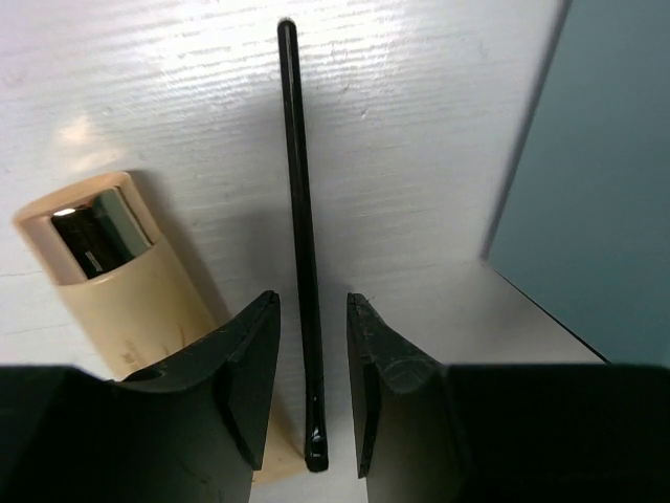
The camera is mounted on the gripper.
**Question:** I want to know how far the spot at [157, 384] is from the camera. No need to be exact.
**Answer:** It's roughly 0.07m from the lens.

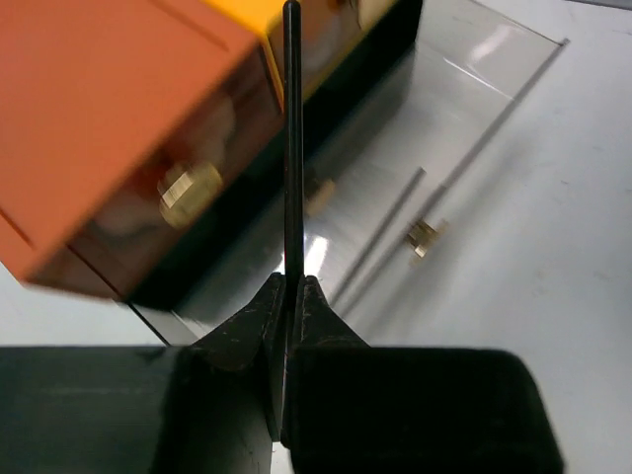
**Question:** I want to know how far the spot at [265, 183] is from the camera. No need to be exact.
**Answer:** It's roughly 0.30m from the lens.

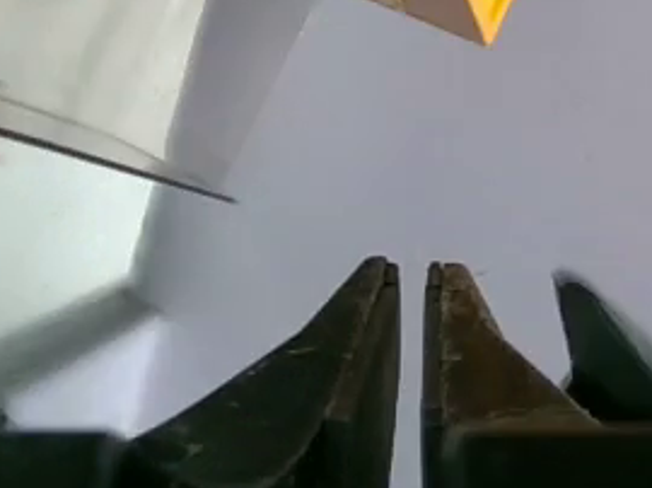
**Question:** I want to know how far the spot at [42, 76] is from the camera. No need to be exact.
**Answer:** It's roughly 0.54m from the lens.

